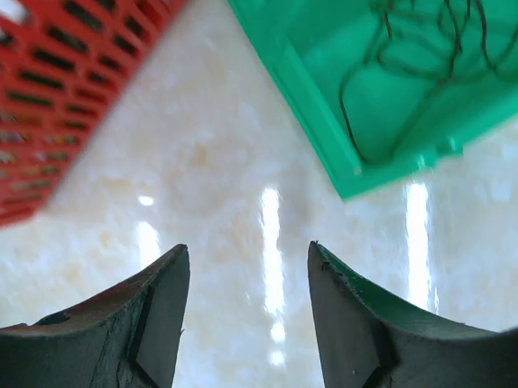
Length of the straight line joining the green plastic compartment tray at 303,38 and the spot at pixel 35,211, in centimeters? Format: JSON
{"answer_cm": 25.8}
Looking at this photo, what's the depth of the spot at pixel 35,211, in centimeters? Format: JSON
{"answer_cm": 29.8}
The green plastic compartment tray at 303,38 or the spot at pixel 222,125: which one is nearer the camera? Format: JSON
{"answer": "green plastic compartment tray at 303,38"}
Could you estimate how far the spot at pixel 380,206 is from the camera, in centimeters? Format: JSON
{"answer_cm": 25.8}
I need the depth offset of the spot at pixel 65,206 relative to the spot at pixel 374,101, please. Report lengths in centimeters. Format: JSON
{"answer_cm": 5.8}
